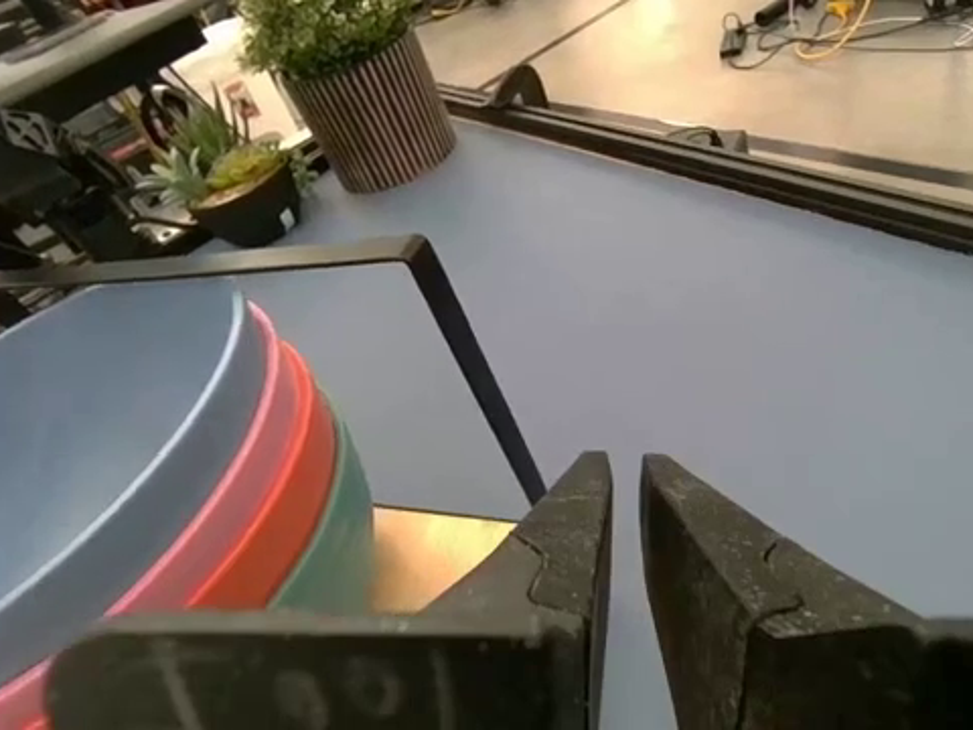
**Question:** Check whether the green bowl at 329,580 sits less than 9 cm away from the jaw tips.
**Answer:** No

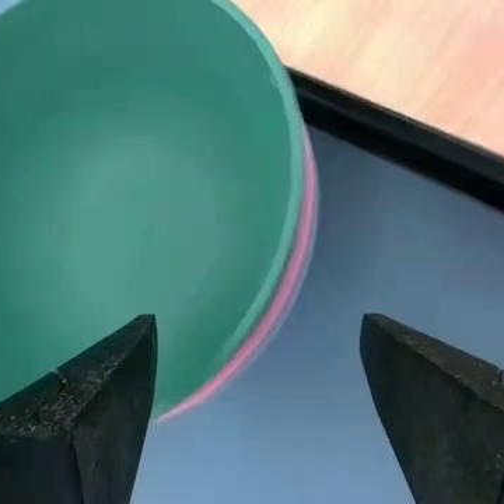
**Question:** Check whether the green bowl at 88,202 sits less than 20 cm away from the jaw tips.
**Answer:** Yes

